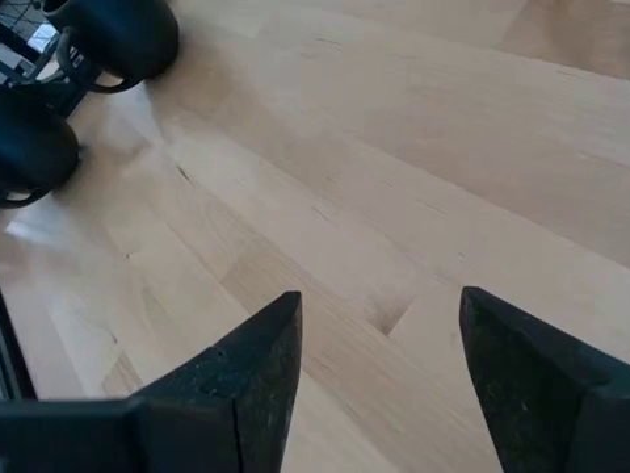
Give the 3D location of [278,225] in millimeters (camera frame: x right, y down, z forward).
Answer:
(-25, -8, 312)

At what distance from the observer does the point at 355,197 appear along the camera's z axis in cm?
28.5

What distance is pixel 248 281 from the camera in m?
0.307

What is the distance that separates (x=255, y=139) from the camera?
0.365m

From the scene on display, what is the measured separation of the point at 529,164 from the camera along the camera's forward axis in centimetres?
23.0

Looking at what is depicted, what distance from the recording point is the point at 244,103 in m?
0.394

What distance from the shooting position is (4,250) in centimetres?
53.8

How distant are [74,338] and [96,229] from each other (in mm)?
110

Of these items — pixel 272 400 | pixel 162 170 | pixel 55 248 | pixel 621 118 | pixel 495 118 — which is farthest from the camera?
pixel 55 248

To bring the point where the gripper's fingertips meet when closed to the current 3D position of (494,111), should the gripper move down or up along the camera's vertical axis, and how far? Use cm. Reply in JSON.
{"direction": "up", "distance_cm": 9.6}

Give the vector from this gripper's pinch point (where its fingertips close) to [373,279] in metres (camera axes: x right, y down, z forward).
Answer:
(0.017, 0.007, 0.147)

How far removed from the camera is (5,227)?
1.841 feet

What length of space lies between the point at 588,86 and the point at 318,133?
0.593ft

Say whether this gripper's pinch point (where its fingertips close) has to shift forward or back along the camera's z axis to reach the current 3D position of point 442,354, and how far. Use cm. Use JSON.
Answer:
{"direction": "forward", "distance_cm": 10.8}

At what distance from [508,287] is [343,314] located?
9.6cm

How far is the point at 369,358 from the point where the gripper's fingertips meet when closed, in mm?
139

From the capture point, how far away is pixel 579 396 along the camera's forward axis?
5.9 cm

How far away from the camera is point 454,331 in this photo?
8.57 inches

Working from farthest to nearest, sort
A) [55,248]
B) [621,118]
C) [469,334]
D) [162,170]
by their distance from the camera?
[55,248]
[162,170]
[621,118]
[469,334]

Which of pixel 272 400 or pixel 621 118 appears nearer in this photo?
pixel 272 400

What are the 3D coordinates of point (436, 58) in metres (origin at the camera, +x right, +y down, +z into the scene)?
(0.086, -0.125, 0.295)

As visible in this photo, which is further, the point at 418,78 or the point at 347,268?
the point at 418,78

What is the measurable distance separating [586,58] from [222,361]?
26.9 cm

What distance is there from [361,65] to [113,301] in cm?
28.9

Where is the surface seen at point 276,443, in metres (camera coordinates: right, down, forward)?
(-0.007, 0.038, 0.080)

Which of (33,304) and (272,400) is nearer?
(272,400)

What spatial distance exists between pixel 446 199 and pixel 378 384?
4.45 inches
